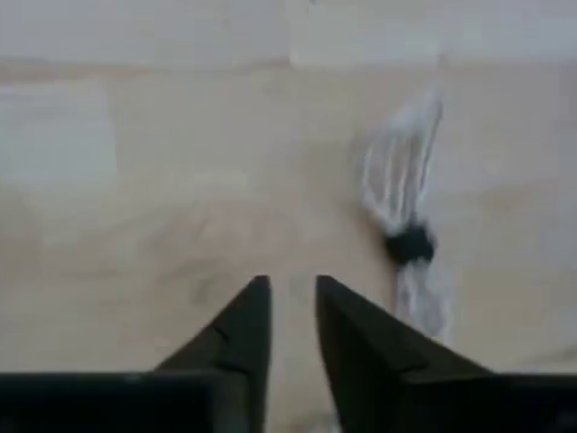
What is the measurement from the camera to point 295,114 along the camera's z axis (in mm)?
205

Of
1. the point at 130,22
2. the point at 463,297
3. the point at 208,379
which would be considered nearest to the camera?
the point at 208,379

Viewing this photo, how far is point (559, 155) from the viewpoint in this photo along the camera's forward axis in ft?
0.837

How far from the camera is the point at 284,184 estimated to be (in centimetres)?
20.3

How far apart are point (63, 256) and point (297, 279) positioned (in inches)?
4.55

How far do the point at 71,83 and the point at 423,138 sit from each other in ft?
0.610

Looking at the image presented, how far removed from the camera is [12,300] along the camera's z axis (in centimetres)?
16.6

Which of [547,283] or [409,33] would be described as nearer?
[409,33]

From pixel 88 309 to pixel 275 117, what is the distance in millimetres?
132

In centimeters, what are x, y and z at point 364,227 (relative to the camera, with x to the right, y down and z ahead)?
(4.1, 0.6, 21.7)

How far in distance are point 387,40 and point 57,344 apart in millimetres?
231

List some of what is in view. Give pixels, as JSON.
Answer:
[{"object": "black band", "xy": [406, 229]}]

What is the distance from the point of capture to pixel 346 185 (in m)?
0.214

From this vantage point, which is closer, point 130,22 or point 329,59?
point 130,22

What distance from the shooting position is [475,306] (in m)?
0.238

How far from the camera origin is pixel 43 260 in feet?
0.558

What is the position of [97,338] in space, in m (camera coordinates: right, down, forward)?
(-0.091, 0.058, 0.177)

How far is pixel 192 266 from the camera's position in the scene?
19.0 cm
